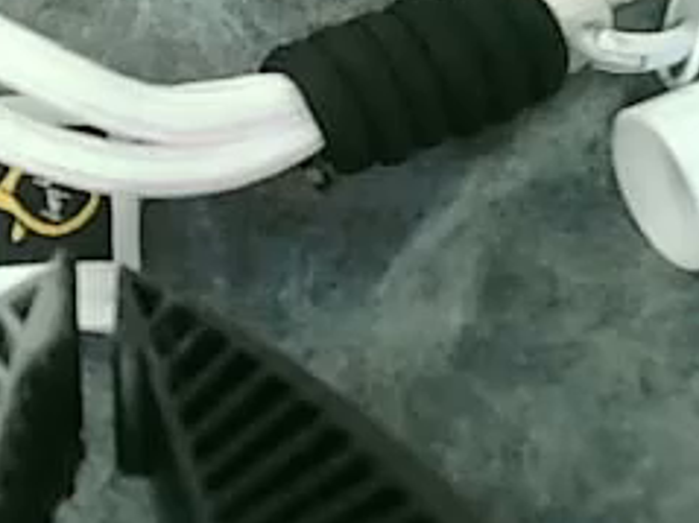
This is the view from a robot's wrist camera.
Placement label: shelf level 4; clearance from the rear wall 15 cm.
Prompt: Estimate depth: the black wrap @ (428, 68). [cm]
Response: approx. 15.5 cm

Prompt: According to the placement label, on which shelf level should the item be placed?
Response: Level 4

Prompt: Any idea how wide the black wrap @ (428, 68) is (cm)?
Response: approx. 1.8 cm

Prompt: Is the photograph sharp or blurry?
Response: The photograph is somewhat blurry, with little fine detail.

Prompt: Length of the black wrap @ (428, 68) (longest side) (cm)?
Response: approx. 3.2 cm

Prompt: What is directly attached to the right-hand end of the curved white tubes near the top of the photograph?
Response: A black ribbed sleeve

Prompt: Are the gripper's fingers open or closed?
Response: Slightly open

